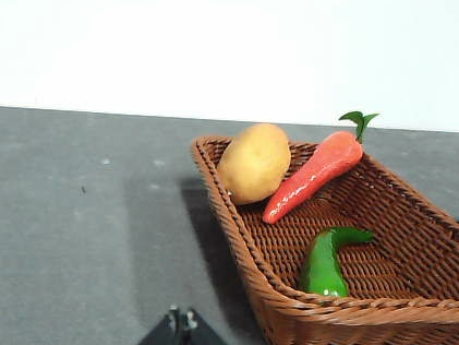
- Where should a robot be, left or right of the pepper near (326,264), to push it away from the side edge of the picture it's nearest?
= right
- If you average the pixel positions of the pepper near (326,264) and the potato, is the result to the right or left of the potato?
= right
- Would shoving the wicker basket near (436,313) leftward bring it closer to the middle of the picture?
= yes
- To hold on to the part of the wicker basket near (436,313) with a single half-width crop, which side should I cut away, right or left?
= left
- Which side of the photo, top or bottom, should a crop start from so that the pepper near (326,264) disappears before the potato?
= bottom
